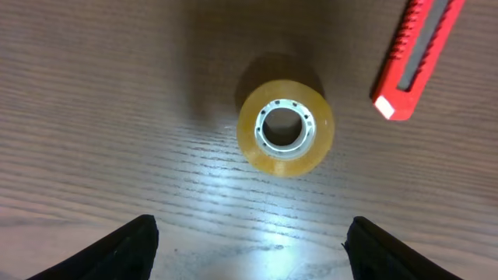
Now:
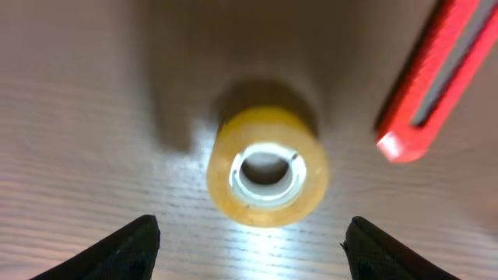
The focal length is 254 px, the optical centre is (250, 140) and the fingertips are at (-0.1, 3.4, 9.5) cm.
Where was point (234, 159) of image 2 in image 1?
[259, 114]
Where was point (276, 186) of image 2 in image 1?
[292, 144]
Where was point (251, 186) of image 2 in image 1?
[271, 143]
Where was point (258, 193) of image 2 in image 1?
[277, 148]
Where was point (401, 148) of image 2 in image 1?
[393, 108]
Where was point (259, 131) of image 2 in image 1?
[277, 89]
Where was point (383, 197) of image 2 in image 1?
[383, 157]
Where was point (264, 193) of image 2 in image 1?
[281, 148]
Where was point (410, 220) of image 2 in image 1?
[409, 180]
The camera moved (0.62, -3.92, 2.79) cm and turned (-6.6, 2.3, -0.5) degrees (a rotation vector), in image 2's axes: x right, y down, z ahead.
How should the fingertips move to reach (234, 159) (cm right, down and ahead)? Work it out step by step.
In image 1: (259, 114)
Lens distortion: small
Corrected for the turn = (259, 114) rotated by (6.6, -2.3, 0.5) degrees = (249, 84)
Parallax in y = 84 - 159 = -75 px
Pixels from centre = 84 - 140 = -56 px
Depth = (focal length · move down - pixels from centre · move ahead) / parallax = (254 · (-3.92) - (-56) · 2.79) / (-75) = (-995.68 - (-156.24)) / (-75) = -839.44 / (-75) = 11.2 cm
Right of the camera = (x - centre x) · depth / focal length = (234 - 250) · 11.2 / 254 = -0.7 cm
Down from the camera = (y - centre y) · depth / focal length = (159 - 140) · 11.2 / 254 = 0.8 cm
From the fingertips = (right, down, depth) - fingertips = (-0.7, 0.8, 11.2) - (-0.1, 3.4, 9.5) = (-0.6, -2.6, 1.7) cm
Would the fingertips close on that exact spot? no
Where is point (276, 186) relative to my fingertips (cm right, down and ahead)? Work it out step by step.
In image 1: (292, 144)
Lens distortion: small
Corrected for the turn = (292, 144) rotated by (6.6, -2.3, 0.5) degrees = (282, 115)
Parallax in y = 115 - 186 = -71 px
Pixels from centre = 115 - 140 = -25 px
Depth = (focal length · move down - pixels from centre · move ahead) / parallax = (254 · (-3.92) - (-25) · 2.79) / (-71) = (-995.68 - (-69.75)) / (-71) = -925.93 / (-71) = 13.0 cm
Right of the camera = (x - centre x) · depth / focal length = (276 - 250) · 13.0 / 254 = 1.3 cm
Down from the camera = (y - centre y) · depth / focal length = (186 - 140) · 13.0 / 254 = 2.4 cm
From the fingertips = (right, down, depth) - fingertips = (1.3, 2.4, 13.0) - (-0.1, 3.4, 9.5) = (1.4, -1.0, 3.5) cm
Would the fingertips close on that exact spot? no
